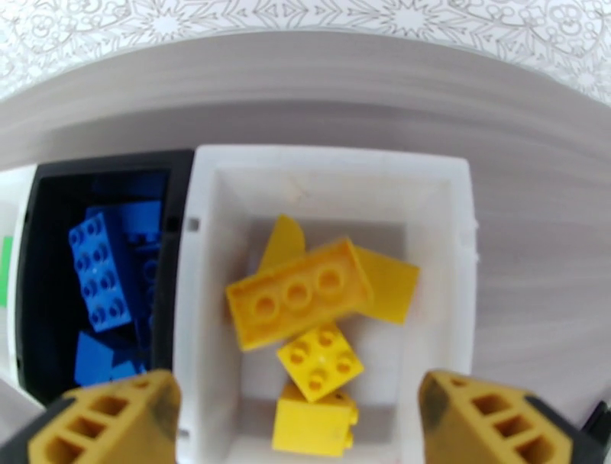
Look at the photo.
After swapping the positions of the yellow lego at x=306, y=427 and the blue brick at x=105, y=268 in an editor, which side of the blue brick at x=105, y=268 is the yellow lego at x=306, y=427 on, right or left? Left
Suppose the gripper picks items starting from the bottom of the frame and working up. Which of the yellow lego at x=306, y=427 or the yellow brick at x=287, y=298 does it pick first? The yellow lego
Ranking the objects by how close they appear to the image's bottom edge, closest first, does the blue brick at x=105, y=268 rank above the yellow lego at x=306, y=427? No
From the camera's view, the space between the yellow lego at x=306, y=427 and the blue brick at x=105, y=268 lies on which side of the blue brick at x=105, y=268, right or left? Right
